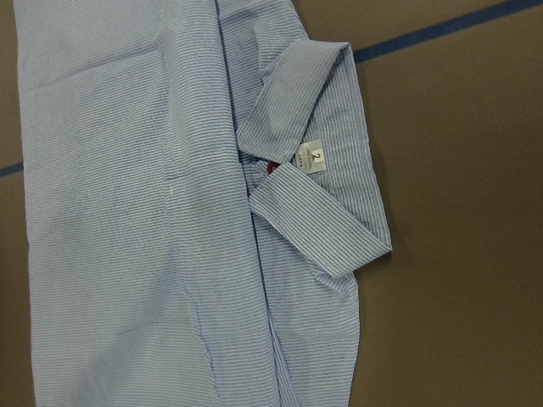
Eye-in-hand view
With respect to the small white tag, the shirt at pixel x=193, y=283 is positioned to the left in the frame.
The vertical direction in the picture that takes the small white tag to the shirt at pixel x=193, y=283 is down.
